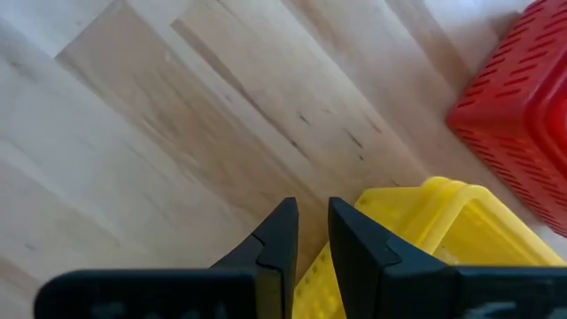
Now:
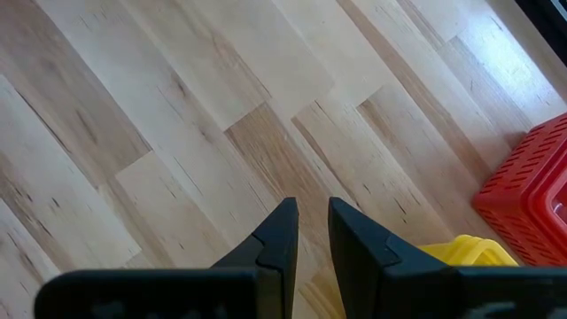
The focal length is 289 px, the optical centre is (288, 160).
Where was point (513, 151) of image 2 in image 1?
[502, 41]
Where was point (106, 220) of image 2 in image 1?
out of view
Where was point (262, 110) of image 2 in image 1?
[117, 12]
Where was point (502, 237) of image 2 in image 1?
[483, 161]
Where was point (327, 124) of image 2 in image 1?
[232, 26]
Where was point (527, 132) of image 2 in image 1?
[521, 12]
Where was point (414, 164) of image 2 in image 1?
[369, 75]
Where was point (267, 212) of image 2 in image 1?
[158, 174]
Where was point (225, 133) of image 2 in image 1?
[58, 59]
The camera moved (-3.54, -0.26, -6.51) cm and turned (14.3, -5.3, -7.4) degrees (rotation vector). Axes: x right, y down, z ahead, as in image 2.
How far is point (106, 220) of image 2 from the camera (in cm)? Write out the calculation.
Same point in image 1: out of view, so can't triangulate
Depth by eye ≈ 18.1 cm
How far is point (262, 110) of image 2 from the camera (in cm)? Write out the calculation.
Same point in image 1: (117, 12)
Lens distortion: small
Without the rotation = (117, 12) rotated by (-14.3, 5.3, 7.4) degrees = (178, 83)
Shift in x = 178 − 262 = -84 px
Pixels from centre = 178 − 288 = -110 px
Depth = (focal length × move right − pixels from centre × move ahead) ÷ shift = (289 × (-3.54) − (-110) × (-6.51)) ÷ (-84) = (-1023.06 − 716.1) ÷ (-84) = -1739.16 ÷ (-84) = 20.7 cm
